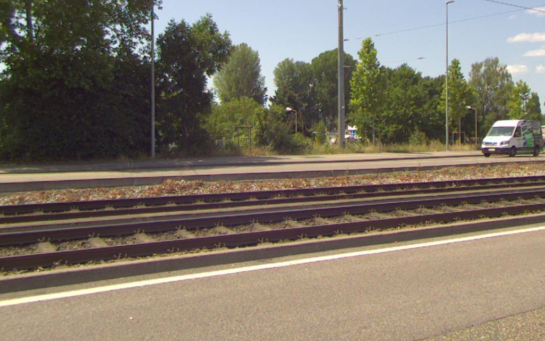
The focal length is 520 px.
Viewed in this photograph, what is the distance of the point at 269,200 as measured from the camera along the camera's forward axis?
10.3 metres

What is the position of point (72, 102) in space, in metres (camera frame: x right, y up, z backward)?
(-9.48, 3.07, -24.60)

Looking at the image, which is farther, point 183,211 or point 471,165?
point 471,165

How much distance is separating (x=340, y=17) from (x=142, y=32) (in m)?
14.3

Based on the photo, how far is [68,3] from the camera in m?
23.5

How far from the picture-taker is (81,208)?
922cm

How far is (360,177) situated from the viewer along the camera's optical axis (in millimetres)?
15498

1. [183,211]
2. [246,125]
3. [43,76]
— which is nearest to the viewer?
[183,211]

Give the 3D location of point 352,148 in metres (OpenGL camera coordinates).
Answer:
(5.42, 1.43, -35.52)

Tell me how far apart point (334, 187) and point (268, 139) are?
17883 mm

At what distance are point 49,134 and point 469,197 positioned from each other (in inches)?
755

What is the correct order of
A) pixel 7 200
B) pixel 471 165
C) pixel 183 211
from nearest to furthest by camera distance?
pixel 183 211
pixel 7 200
pixel 471 165

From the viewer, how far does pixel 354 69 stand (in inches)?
1505

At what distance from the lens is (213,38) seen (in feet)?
91.7

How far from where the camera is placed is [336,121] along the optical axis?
1420 inches

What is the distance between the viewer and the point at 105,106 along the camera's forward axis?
1004 inches

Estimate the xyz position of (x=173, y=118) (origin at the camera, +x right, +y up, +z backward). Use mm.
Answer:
(-5876, 3003, -31130)

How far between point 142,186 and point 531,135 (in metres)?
33.6

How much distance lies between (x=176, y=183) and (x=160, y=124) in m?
15.9

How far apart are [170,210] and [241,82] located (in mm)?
22409

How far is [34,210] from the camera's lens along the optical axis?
9.82 meters

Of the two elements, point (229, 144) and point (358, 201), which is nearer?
point (358, 201)

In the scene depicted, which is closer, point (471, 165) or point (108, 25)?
point (471, 165)
